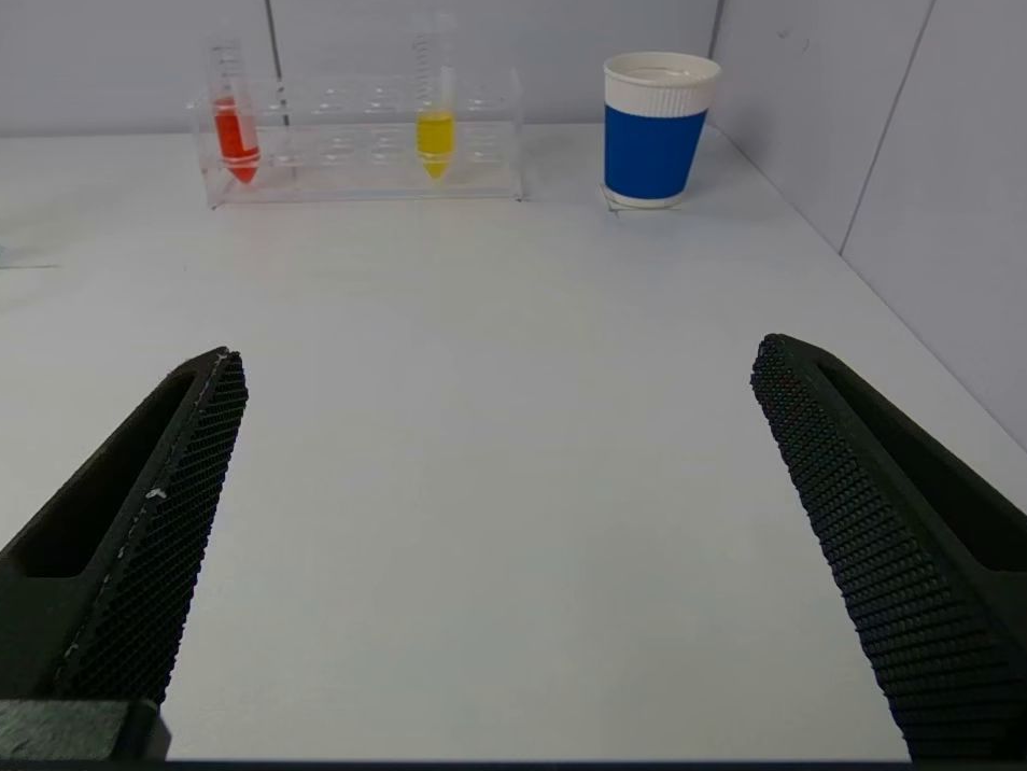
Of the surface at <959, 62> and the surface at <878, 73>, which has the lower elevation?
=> The surface at <878, 73>
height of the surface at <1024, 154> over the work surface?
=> Roughly 0.101 meters
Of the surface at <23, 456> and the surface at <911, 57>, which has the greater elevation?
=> The surface at <911, 57>
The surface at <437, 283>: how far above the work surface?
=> Roughly 0.000 meters
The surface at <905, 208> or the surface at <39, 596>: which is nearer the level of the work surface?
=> The surface at <905, 208>
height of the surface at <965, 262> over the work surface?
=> Roughly 0.047 meters
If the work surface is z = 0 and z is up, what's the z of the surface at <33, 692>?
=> Roughly 0.151 meters
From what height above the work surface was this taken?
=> Roughly 0.213 meters
